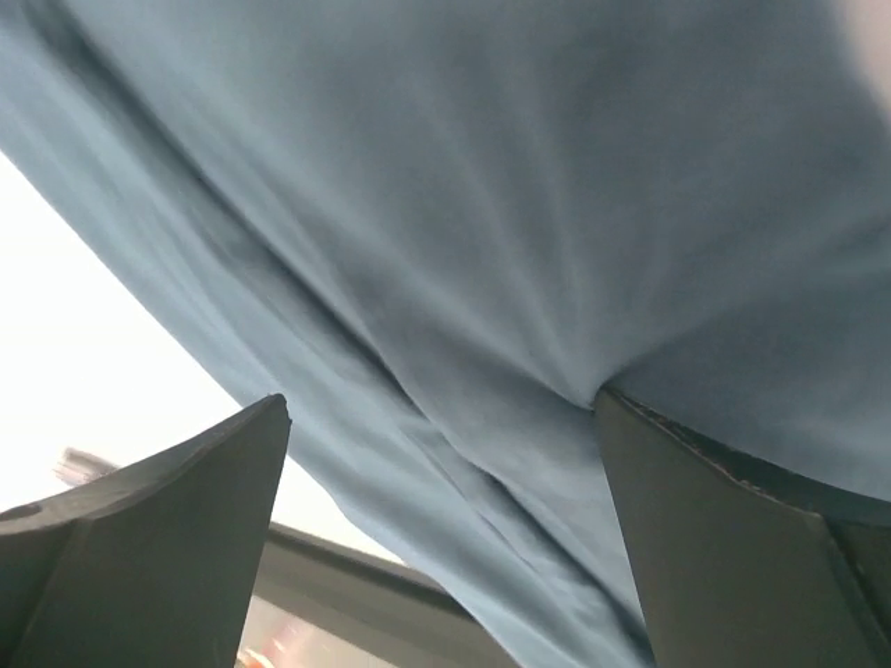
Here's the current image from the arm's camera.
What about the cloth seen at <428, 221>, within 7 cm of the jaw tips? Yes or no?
yes
